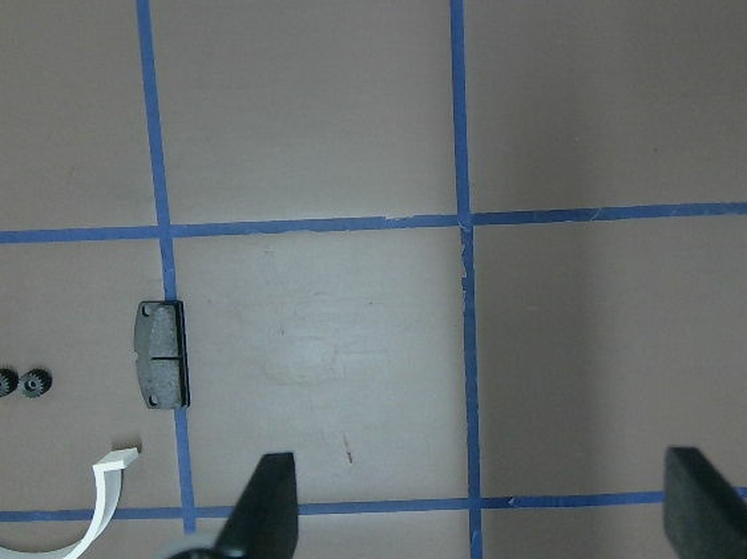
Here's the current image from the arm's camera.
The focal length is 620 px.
The block has a width of 4 cm.
The actual length of the block is close to 9 cm.
The camera's distance to the gears comes out to 51 cm.
